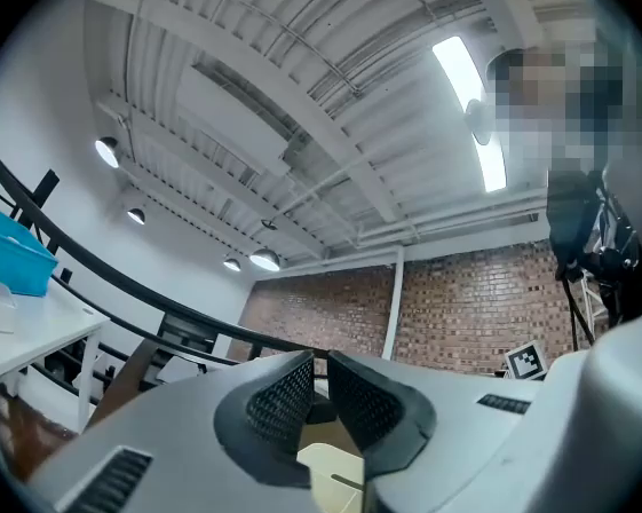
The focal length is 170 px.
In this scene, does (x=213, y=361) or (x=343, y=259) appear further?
(x=343, y=259)

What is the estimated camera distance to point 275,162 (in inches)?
72.00

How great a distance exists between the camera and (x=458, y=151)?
52.93 inches

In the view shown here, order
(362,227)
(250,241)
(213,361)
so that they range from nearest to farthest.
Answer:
(213,361)
(362,227)
(250,241)

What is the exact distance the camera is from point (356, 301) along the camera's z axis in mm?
2624

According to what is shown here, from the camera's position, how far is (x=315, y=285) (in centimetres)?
355.8

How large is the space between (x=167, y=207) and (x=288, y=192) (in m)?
4.04

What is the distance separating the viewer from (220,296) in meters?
4.74

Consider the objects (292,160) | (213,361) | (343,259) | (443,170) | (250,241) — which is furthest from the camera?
(250,241)

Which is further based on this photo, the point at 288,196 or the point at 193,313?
the point at 288,196

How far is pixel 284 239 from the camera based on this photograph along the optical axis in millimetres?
4052

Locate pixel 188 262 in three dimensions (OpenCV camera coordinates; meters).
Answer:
(-3.739, 0.170, 4.215)

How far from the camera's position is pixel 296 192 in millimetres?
2292

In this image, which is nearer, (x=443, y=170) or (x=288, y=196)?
(x=443, y=170)

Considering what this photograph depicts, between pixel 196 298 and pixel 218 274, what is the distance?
0.95 metres

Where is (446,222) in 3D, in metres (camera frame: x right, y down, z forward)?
(1.526, -0.416, 1.800)

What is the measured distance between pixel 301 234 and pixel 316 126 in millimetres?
2217

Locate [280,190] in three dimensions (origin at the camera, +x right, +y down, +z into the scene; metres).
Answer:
(-0.654, -1.073, 2.688)

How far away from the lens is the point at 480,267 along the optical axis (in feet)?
4.98

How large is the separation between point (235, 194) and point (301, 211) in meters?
1.18

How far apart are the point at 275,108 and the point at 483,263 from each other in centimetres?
290.2

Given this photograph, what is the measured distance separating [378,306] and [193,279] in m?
4.81

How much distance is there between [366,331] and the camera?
2.24 metres
